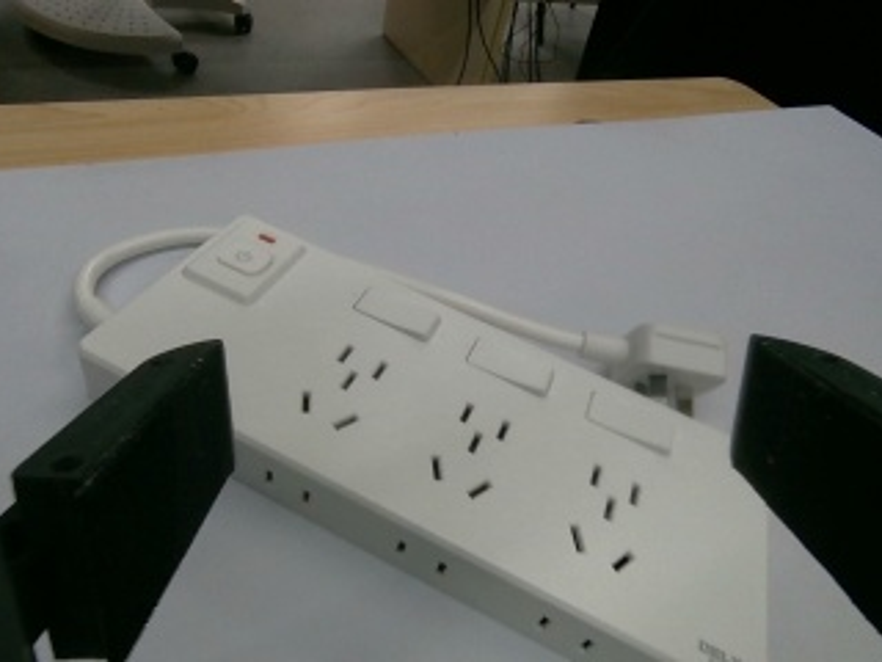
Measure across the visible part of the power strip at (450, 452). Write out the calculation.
Physical size ≈ 21.1 cm
Edges: (134, 301), (763, 602)
Size in the image = √((763 - 134)² + (602 - 301)²) = 697 px
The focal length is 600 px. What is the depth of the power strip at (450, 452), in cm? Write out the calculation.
Distance = focal length × physical size / size in the image = 600 × 21.1 / 697 = 18.2 cm
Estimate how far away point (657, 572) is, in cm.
16.7
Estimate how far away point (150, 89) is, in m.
1.566
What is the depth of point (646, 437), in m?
0.198
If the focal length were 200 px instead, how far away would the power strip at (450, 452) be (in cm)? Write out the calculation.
Distance = focal length × physical size / size in the image = 200 × 21.1 / 697 = 6.1 cm
